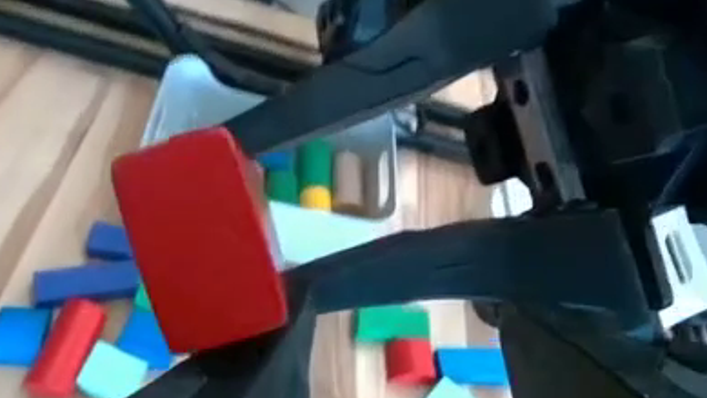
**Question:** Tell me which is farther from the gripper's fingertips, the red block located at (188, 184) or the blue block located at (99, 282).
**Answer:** blue block

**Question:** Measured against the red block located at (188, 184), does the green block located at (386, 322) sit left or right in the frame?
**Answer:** right

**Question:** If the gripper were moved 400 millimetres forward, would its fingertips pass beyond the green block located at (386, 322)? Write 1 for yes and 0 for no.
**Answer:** 1

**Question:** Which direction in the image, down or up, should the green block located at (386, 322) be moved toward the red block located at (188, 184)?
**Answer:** up

